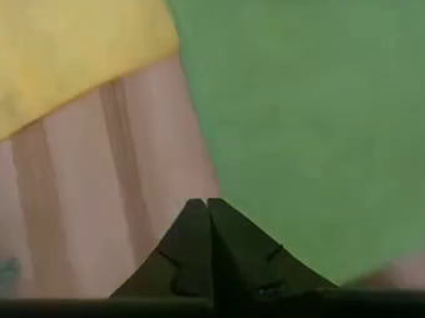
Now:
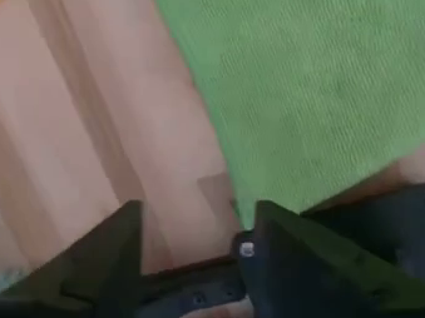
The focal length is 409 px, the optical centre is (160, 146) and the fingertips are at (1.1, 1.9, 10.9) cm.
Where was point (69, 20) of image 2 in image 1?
[128, 119]
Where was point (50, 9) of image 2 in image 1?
[116, 109]
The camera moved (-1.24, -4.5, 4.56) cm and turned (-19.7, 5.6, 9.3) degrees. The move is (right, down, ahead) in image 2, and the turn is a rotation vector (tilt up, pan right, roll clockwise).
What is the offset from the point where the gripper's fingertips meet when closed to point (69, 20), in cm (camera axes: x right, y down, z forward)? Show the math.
In image 1: (128, 119)
Lens distortion: small
Corrected for the turn = (128, 119) rotated by (19.7, -5.6, -9.3) degrees = (66, -23)
Parallax in y = -23 - 20 = -43 px
Pixels from centre = -23 - 146 = -169 px
Depth = (focal length * move down - pixels from centre * move ahead) / parallax = (409 * (-4.5) - (-169) * 4.56) / (-43) = (-1840.5 - (-770.64)) / (-43) = -1069.86 / (-43) = 24.9 cm
Right of the camera = (x - centre x) * depth / focal length = (69 - 160) * 24.9 / 409 = -5.5 cm
Down from the camera = (y - centre y) * depth / focal length = (20 - 146) * 24.9 / 409 = -7.7 cm
Offset = (right, down, depth) - fingertips = (-5.5, -7.7, 24.9) - (1.1, 1.9, 10.9) = (-6.6, -9.6, 14.0) cm
Between the fingers? no
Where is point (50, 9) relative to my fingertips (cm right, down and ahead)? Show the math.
In image 1: (116, 109)
Lens distortion: small
Corrected for the turn = (116, 109) rotated by (19.7, -5.6, -9.3) degrees = (50, -33)
Parallax in y = -33 - 9 = -42 px
Pixels from centre = -33 - 146 = -179 px
Depth = (focal length * move down - pixels from centre * move ahead) / parallax = (409 * (-4.5) - (-179) * 4.56) / (-42) = (-1840.5 - (-816.24)) / (-42) = -1024.26 / (-42) = 24.4 cm
Right of the camera = (x - centre x) * depth / focal length = (50 - 160) * 24.4 / 409 = -6.6 cm
Down from the camera = (y - centre y) * depth / focal length = (9 - 146) * 24.4 / 409 = -8.2 cm
Offset = (right, down, depth) - fingertips = (-6.6, -8.2, 24.4) - (1.1, 1.9, 10.9) = (-7.7, -10.1, 13.5) cm
Between the fingers? no
